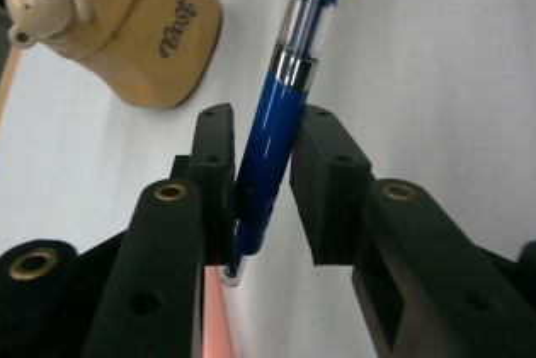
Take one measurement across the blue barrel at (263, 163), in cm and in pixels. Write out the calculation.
Real span ~ 5.0 cm
Edge pixels: (238, 251), (286, 86)
Span in the image = sqrt((286 - 238)**2 + (251 - 86)**2) = 172 px
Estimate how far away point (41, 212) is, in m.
0.288
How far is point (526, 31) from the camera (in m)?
0.127
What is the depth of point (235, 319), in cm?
16.4
